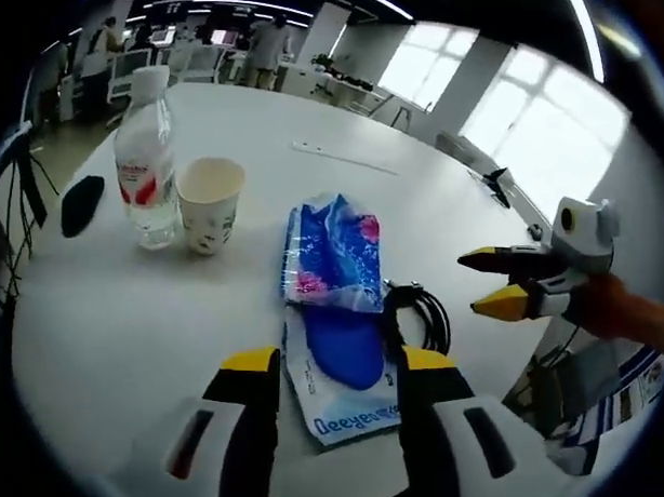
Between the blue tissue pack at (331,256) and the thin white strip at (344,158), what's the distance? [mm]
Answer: ~364 mm
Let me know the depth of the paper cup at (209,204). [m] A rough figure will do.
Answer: ~0.16 m
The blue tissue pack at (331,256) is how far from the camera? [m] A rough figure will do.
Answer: ~0.23 m
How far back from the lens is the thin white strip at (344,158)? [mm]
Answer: ~513 mm
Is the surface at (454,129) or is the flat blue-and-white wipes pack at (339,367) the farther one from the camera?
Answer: the surface at (454,129)
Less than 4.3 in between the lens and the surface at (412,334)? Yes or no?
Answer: no
